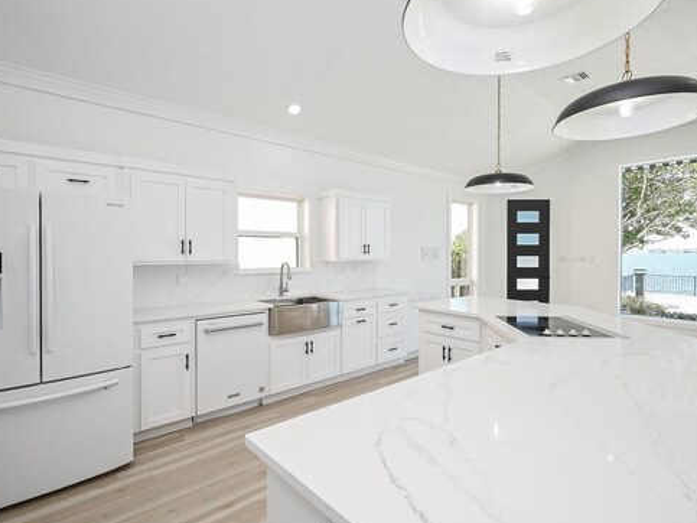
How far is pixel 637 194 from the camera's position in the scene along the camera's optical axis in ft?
17.1

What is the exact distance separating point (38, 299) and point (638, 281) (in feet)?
22.3

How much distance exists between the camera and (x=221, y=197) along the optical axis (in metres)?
3.37

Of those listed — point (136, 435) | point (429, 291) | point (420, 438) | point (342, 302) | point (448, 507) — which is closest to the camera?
point (448, 507)

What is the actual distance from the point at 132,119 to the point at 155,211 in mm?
853

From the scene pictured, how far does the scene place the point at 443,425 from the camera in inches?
38.4

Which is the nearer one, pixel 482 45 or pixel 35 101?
pixel 482 45

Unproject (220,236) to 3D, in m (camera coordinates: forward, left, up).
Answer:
(3.38, 1.10, 0.22)

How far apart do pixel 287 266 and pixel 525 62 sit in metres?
3.28

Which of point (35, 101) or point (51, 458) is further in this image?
point (35, 101)

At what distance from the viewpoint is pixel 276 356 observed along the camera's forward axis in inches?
135

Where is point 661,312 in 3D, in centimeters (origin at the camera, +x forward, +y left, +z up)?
(501, -463, -76)

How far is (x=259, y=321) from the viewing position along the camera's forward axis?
3.30 m

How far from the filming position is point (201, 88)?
3216mm

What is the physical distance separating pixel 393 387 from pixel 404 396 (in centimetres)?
10

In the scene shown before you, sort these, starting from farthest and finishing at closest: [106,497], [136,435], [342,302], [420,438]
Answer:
[342,302], [136,435], [106,497], [420,438]

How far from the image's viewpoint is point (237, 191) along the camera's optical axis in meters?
3.63

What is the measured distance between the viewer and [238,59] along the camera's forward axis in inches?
118

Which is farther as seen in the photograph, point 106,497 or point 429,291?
point 429,291

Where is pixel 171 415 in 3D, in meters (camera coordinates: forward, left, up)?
(2.89, 1.29, -1.14)

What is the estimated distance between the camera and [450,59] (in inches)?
40.0

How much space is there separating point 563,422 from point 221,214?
3.07 m

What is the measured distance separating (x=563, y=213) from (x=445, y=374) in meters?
5.79
